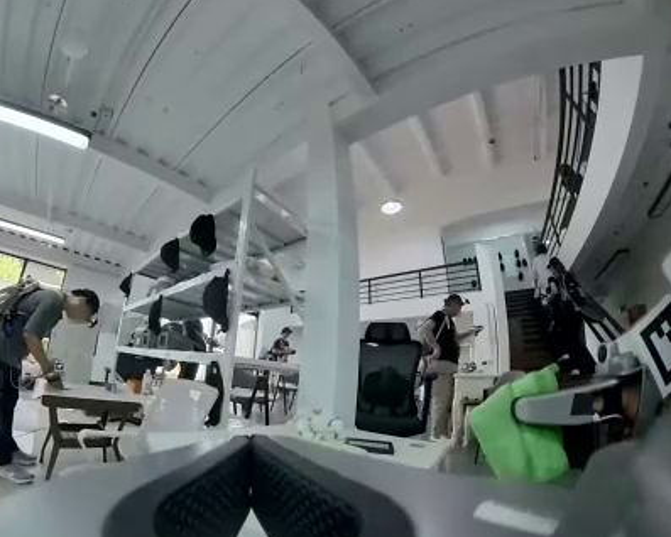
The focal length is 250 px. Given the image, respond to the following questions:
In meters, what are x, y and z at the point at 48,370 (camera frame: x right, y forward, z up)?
(-1.729, 0.827, -0.586)

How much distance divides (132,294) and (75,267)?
305.8 centimetres

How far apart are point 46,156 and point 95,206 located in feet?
3.646

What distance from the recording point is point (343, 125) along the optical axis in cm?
189.2

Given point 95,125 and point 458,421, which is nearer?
point 95,125

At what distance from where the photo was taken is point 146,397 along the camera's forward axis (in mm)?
1339

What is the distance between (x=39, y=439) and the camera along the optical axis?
0.931 meters

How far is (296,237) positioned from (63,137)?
206.1 cm

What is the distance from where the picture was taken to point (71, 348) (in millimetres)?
2846

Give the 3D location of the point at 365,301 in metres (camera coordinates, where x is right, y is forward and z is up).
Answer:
(0.931, 7.883, -0.971)

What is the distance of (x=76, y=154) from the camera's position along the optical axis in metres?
1.741

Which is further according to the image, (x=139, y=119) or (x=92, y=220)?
(x=92, y=220)

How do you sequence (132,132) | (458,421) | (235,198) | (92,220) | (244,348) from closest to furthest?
(235,198), (132,132), (458,421), (92,220), (244,348)

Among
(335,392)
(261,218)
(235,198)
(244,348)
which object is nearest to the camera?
(335,392)

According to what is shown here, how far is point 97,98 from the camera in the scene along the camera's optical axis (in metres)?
1.359

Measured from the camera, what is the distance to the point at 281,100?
1.885 m

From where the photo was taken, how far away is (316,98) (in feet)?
6.302

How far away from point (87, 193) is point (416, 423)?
14.135ft

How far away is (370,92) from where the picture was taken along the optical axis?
5.533 feet

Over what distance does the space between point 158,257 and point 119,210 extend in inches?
75.28

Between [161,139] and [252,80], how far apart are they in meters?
1.063

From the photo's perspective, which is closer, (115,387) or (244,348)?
(115,387)

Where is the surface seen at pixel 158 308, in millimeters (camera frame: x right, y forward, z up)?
(-1134, 1365, -233)
